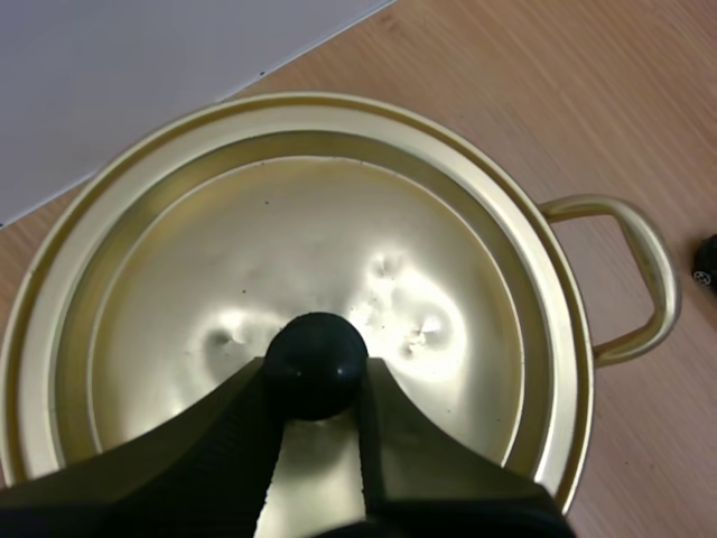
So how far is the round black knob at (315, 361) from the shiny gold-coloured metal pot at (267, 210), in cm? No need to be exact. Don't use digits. five centimetres
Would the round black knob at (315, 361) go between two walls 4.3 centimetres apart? yes
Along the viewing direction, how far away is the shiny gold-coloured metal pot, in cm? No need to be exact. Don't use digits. thirteen centimetres
